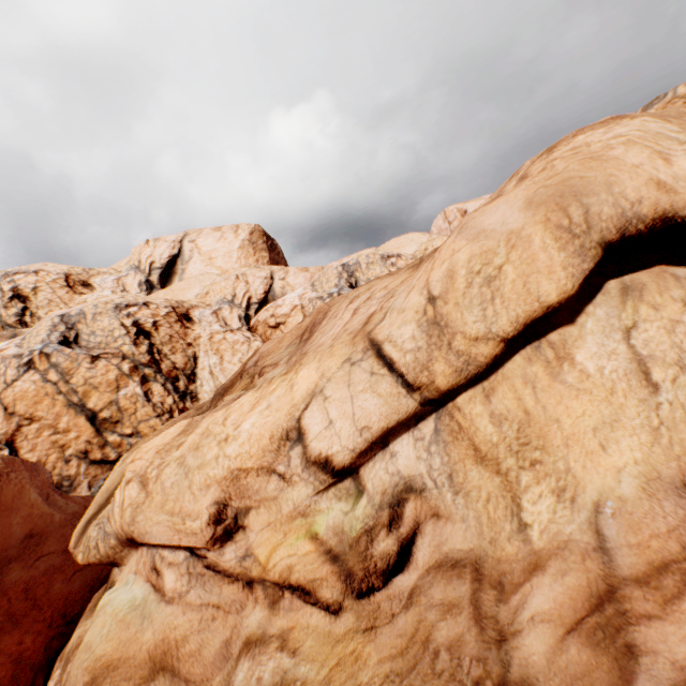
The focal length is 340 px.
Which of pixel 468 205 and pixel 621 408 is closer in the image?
pixel 621 408

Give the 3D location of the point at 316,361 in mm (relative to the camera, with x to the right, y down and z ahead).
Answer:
(-584, 417, 7625)

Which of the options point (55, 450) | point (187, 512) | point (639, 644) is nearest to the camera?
point (639, 644)

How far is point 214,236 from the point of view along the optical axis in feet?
236

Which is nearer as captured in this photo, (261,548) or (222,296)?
(261,548)

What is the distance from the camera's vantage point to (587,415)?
5598 millimetres

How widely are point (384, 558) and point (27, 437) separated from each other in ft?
110

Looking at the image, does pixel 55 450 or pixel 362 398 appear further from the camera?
pixel 55 450

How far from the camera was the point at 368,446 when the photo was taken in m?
6.79

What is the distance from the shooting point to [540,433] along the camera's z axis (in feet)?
18.8

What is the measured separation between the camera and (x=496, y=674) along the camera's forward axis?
18.0 feet

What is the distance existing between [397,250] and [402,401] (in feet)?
178

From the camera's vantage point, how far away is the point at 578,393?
5.66m

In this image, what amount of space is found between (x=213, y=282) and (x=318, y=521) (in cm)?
4197

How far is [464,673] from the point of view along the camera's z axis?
5.74 m

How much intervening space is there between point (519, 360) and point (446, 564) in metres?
3.91

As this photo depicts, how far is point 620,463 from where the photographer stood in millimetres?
5262

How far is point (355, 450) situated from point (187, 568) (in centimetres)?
444

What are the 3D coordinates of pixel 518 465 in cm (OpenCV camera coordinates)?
(300, 210, 587)

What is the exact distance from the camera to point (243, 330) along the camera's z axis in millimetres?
41125

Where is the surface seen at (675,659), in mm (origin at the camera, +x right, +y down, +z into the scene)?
(4272, 4065, 4402)

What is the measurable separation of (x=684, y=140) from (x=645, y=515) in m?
6.64

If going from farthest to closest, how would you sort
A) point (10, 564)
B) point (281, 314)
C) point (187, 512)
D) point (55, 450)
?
1. point (281, 314)
2. point (55, 450)
3. point (10, 564)
4. point (187, 512)
